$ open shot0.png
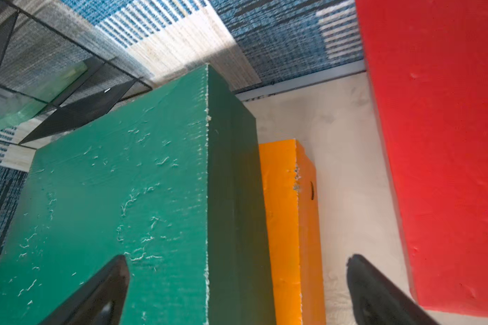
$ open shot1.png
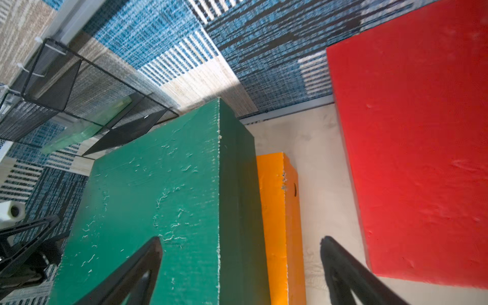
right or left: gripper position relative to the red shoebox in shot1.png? left
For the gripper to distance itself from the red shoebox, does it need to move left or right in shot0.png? left
